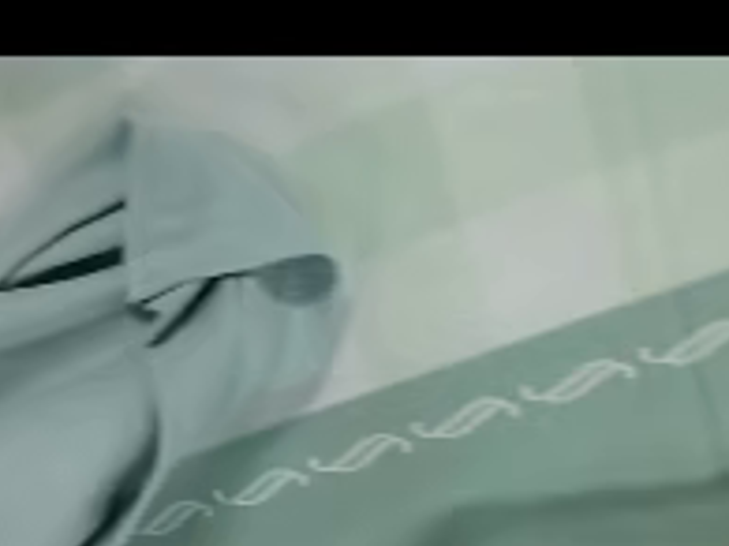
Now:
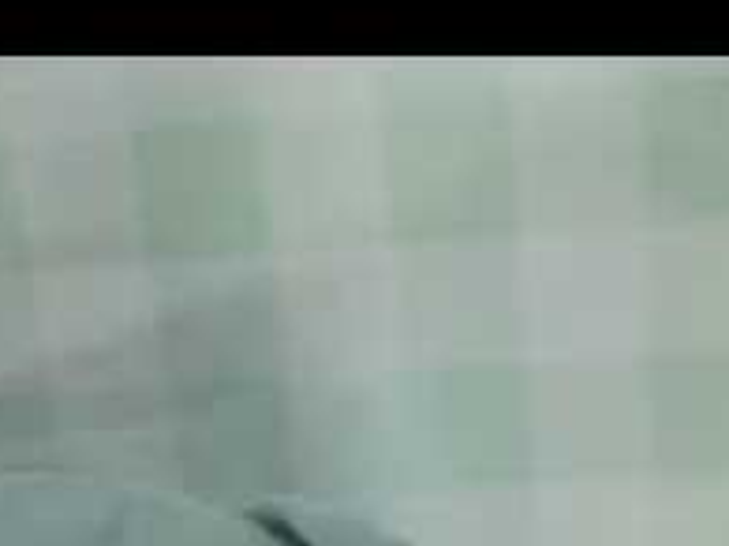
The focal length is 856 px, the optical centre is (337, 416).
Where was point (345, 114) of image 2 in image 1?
out of view
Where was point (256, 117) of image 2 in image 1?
out of view
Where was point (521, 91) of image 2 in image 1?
out of view
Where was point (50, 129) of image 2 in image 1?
out of view
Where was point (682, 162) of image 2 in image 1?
out of view
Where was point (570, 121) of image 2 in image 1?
out of view
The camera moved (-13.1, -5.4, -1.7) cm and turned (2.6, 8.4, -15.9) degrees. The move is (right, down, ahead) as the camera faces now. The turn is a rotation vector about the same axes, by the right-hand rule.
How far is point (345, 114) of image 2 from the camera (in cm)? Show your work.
In image 1: out of view, so can't triangulate
Depth ≈ 27.3 cm
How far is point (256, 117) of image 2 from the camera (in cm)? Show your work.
In image 1: out of view, so can't triangulate
Depth ≈ 27.6 cm
